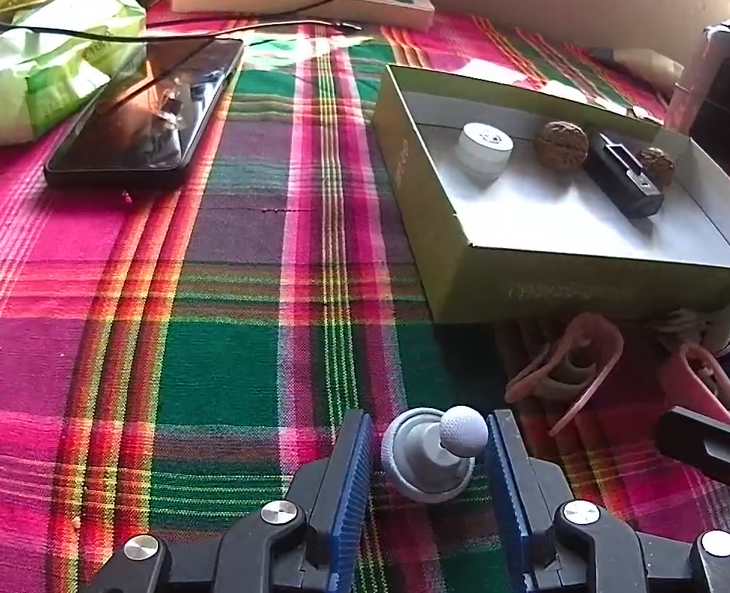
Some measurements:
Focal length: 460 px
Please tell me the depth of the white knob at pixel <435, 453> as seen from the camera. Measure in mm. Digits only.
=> 108
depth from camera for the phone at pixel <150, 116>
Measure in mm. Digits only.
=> 204
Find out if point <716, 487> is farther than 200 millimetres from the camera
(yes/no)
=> No
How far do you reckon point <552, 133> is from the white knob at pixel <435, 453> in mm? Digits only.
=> 198
